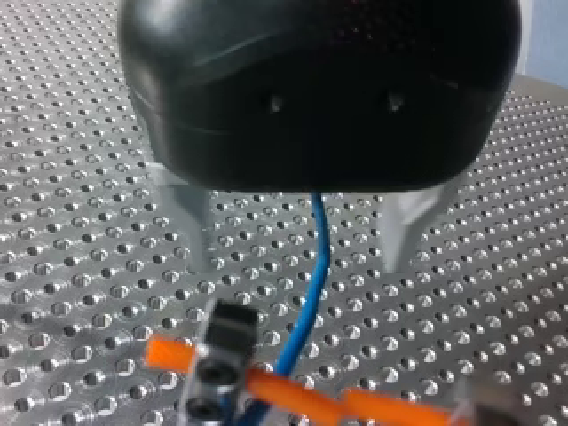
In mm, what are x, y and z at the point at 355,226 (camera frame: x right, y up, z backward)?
(47, -9, -357)

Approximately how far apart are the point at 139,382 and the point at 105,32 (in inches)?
14.75

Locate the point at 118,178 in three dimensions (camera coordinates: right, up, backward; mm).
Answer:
(-106, 22, -340)

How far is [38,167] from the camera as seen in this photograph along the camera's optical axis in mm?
331

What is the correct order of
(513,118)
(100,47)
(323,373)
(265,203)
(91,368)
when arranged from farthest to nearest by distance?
(513,118) → (100,47) → (265,203) → (323,373) → (91,368)

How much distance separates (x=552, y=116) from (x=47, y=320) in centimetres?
53.1

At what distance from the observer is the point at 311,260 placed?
1.047ft

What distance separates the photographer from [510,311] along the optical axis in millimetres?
327

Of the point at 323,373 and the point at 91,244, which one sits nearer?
the point at 323,373

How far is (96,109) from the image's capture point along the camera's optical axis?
0.40 metres

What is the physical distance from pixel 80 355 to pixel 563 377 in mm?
248

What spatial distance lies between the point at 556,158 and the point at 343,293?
30.4 cm

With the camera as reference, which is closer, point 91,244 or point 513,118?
point 91,244

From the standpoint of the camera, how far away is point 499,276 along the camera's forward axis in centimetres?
35.0

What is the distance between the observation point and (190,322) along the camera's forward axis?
264 millimetres

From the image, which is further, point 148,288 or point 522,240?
point 522,240

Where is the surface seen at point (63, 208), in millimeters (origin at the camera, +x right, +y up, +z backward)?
(-128, 3, -308)

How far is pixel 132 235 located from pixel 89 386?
98mm

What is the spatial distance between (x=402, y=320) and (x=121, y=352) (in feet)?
0.49

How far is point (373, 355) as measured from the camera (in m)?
0.28

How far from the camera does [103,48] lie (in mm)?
475

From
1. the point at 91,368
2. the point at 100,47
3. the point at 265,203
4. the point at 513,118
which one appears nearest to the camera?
the point at 91,368

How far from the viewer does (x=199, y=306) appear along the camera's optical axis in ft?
0.90
